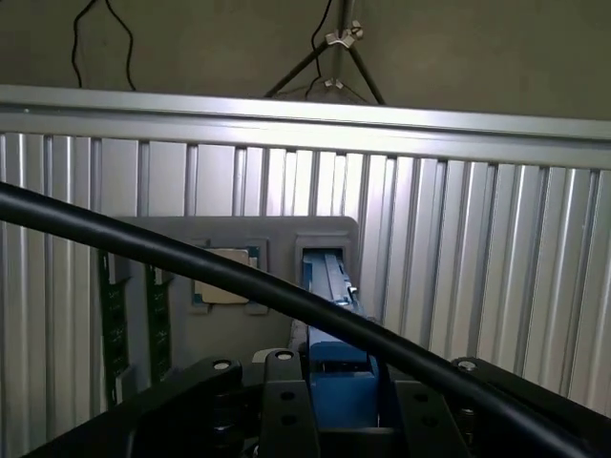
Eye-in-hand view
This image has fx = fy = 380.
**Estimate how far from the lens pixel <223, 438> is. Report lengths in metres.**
0.10 metres or so.

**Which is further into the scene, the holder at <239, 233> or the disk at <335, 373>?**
The holder is further away.

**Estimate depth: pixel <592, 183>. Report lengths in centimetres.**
About 29 centimetres from the camera.

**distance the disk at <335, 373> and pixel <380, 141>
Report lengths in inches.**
Roughly 9 inches in a straight line.

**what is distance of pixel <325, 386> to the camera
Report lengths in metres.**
It's roughly 0.11 metres from the lens.

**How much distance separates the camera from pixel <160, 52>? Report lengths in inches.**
45 inches, roughly.

